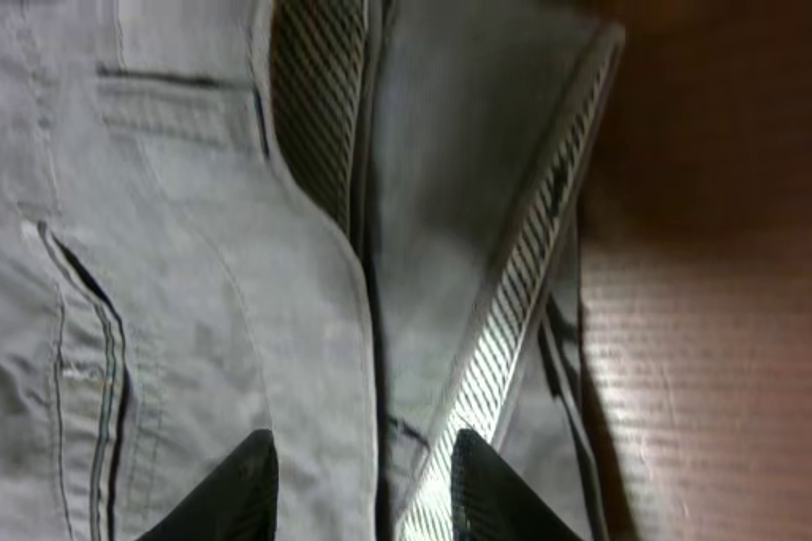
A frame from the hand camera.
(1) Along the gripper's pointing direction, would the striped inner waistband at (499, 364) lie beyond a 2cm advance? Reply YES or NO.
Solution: YES
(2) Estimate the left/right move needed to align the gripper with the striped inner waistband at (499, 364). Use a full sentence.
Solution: Relative to the jaws, the side-to-side position of the striped inner waistband at (499, 364) is 1.2in right.
